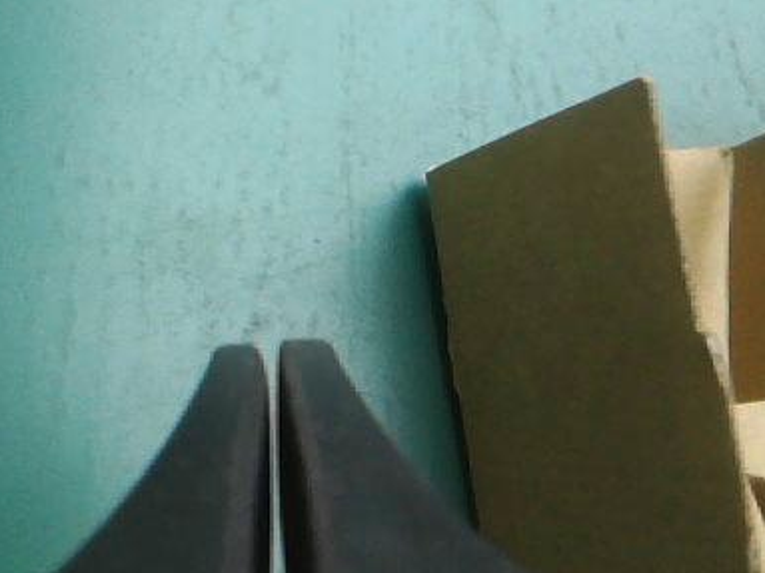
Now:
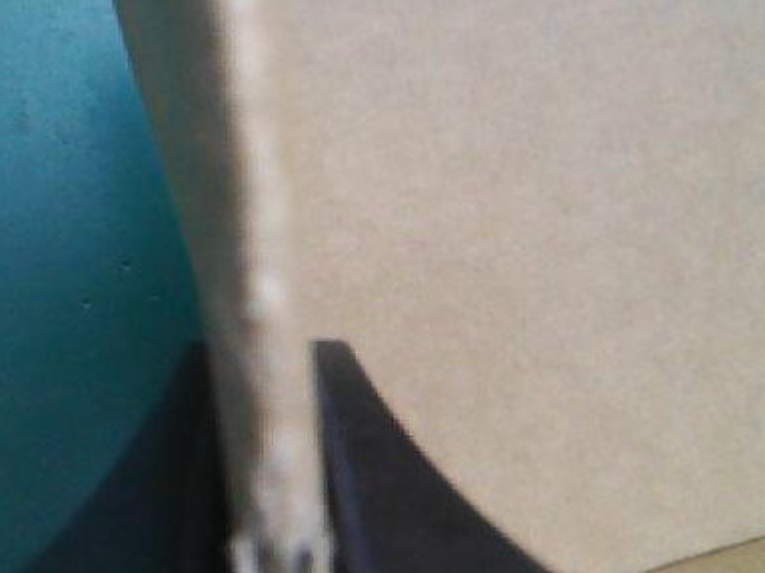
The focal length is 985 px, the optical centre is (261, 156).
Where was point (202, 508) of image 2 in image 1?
on the gripper
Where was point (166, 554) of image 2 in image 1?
on the gripper
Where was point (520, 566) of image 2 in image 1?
on the gripper
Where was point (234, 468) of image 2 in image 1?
on the gripper
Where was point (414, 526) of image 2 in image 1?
on the gripper
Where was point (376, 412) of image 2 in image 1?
on the gripper
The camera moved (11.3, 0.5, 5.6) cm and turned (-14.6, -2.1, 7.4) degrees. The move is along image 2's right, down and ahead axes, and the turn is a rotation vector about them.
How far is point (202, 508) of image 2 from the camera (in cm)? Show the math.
Same point in image 1: it moves with the camera, so can't triangulate
Estimated depth ≈ 8.1 cm
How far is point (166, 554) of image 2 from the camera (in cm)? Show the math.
Same point in image 1: it moves with the camera, so can't triangulate
Estimated depth ≈ 7.4 cm
